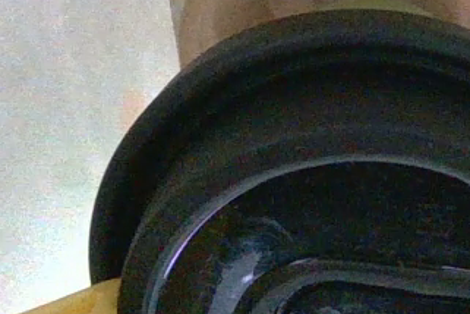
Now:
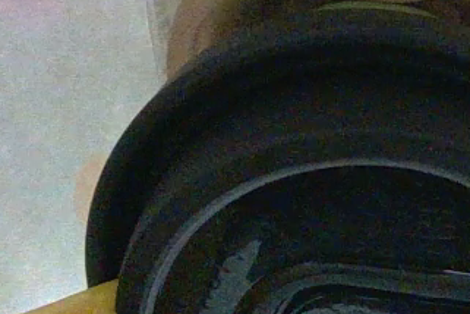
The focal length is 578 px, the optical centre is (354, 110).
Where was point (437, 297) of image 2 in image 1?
moved
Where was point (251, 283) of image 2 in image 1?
moved
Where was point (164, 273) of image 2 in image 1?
moved
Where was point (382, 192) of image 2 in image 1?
moved
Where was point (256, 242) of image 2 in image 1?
moved
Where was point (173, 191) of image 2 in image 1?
on the gripper
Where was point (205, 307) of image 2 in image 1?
moved
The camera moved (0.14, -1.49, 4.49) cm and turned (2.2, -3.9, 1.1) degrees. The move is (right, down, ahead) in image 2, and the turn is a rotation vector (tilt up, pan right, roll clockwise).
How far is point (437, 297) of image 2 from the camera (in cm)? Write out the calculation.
Match in image 1: it moved, so can't triangulate
Depth by eye ~ 7.7 cm
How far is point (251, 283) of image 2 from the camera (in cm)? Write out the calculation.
Match in image 1: it moved, so can't triangulate
Depth by eye ~ 7.6 cm
